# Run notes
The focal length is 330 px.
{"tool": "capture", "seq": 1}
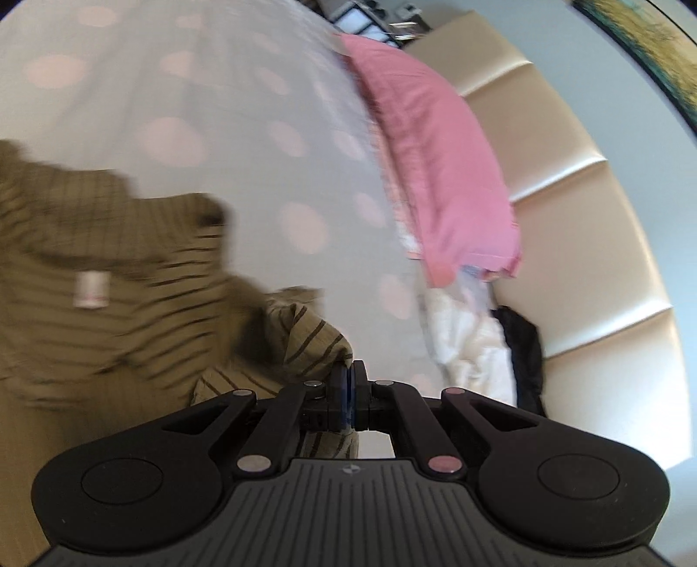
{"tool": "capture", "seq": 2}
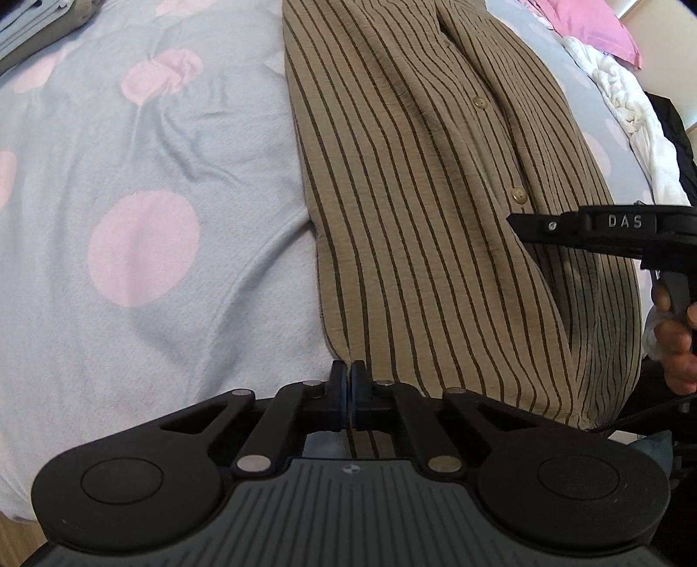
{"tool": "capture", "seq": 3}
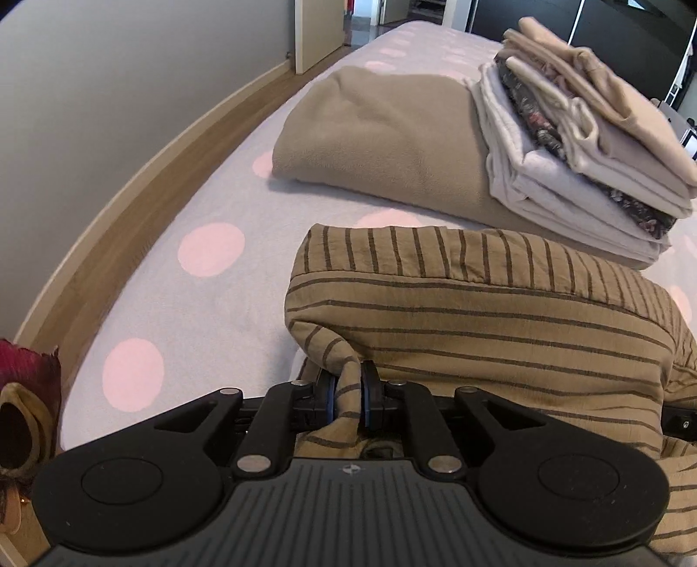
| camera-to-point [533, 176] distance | 8.0 inches. |
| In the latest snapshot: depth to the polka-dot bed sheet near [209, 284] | 10.0 inches. |
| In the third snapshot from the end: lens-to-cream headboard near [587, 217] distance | 27.3 inches. |
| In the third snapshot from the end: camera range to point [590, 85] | 27.8 inches. |
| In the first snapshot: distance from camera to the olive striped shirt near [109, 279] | 5.9 inches. |
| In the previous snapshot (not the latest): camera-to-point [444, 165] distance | 7.3 inches. |
